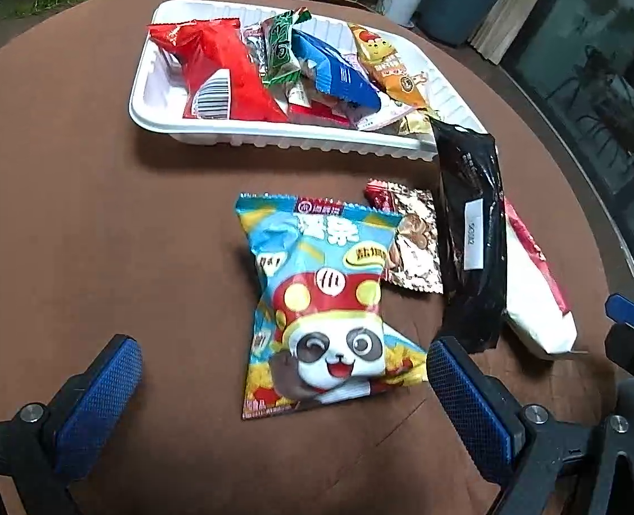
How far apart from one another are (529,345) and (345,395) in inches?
5.24

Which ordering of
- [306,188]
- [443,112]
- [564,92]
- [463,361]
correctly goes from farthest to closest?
[564,92] > [443,112] > [306,188] > [463,361]

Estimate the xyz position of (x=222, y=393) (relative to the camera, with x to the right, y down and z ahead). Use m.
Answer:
(-0.043, 0.064, 0.150)

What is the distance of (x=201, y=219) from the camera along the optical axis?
0.622 feet

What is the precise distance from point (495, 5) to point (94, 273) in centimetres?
261.0

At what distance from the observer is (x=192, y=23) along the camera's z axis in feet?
0.61

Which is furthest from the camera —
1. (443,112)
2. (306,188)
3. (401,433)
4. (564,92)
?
(564,92)

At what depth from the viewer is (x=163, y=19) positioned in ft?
0.77

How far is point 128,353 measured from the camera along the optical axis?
0.10m

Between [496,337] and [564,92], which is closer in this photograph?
[496,337]

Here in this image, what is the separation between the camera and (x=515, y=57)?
77.09 inches

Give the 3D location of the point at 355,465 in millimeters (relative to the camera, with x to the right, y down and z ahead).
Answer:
(22, 104, 152)

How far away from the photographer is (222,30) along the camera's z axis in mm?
189

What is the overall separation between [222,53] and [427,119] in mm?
166

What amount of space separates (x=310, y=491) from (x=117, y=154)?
0.736 ft

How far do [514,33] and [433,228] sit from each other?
2.53 meters

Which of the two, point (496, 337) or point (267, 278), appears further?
point (496, 337)

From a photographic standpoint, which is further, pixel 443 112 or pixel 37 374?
pixel 443 112

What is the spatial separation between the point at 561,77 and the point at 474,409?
276.8cm

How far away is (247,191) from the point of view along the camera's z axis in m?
0.21

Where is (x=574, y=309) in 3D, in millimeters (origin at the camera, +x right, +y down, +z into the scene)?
(253, 54, 268)

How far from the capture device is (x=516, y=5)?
158.0 centimetres

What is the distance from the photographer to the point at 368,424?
164mm
